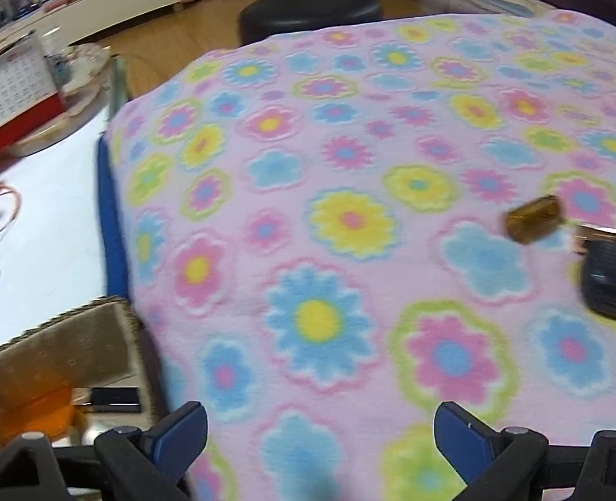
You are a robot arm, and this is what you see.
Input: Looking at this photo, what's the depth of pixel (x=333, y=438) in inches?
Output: 8.1 in.
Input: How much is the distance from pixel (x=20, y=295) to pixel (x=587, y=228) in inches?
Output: 22.5 in.
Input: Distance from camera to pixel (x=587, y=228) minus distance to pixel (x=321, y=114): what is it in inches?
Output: -5.3 in.
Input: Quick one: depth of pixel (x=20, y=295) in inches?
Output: 16.8 in.
